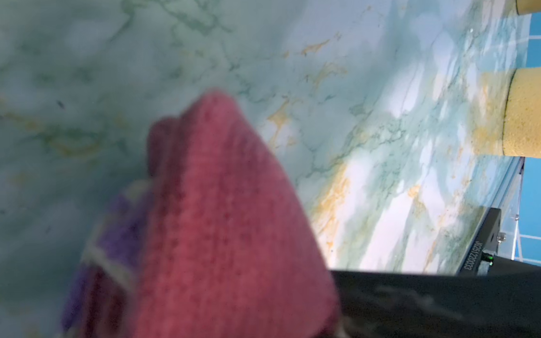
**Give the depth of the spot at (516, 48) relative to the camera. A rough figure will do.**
About 44 cm from the camera.

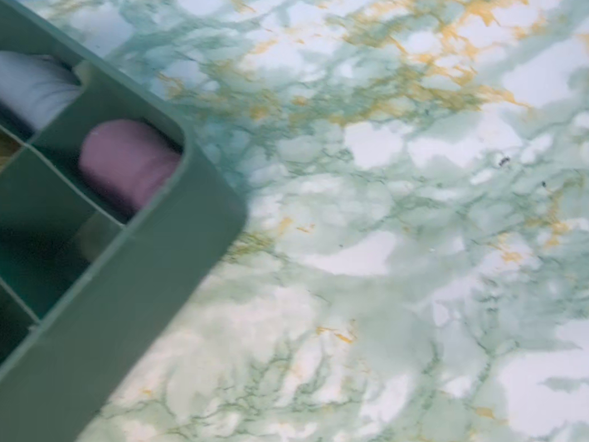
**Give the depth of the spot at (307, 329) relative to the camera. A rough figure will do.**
About 25 cm from the camera.

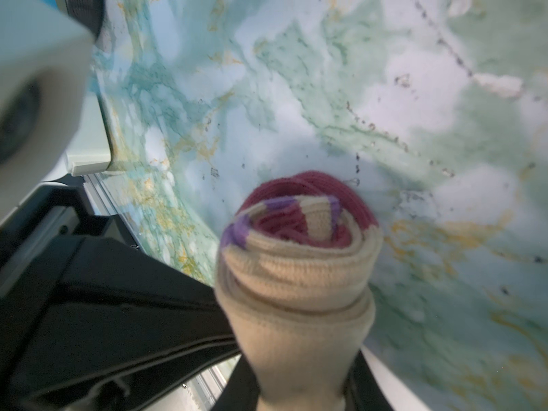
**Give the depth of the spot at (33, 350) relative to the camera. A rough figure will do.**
About 7 cm from the camera.

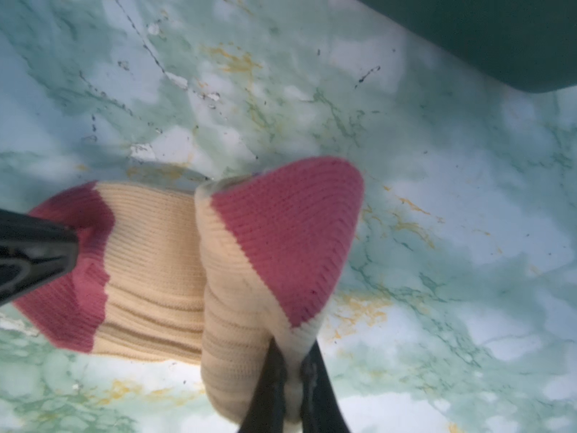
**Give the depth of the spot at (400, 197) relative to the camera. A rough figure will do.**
About 12 cm from the camera.

